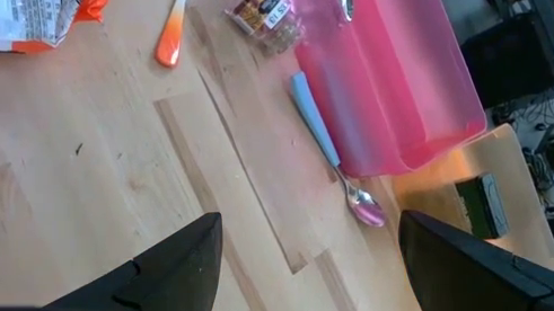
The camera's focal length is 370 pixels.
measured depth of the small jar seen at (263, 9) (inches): 11.0
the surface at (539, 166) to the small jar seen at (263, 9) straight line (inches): 132.9
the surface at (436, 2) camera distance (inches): 16.2
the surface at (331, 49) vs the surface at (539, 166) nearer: surface at (331, 49)
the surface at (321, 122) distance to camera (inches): 12.7
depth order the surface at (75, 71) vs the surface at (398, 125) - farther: surface at (398, 125)
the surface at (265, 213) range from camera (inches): 10.9
